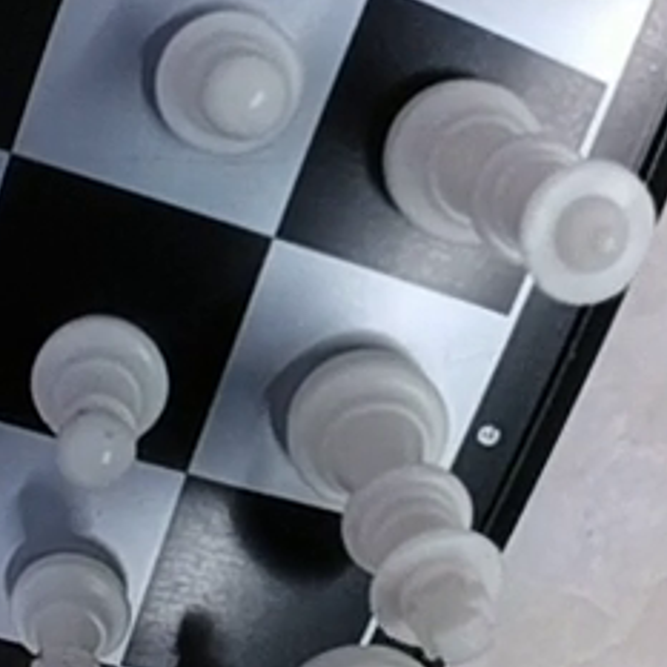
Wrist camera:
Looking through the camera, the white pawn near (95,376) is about 4 inches away.
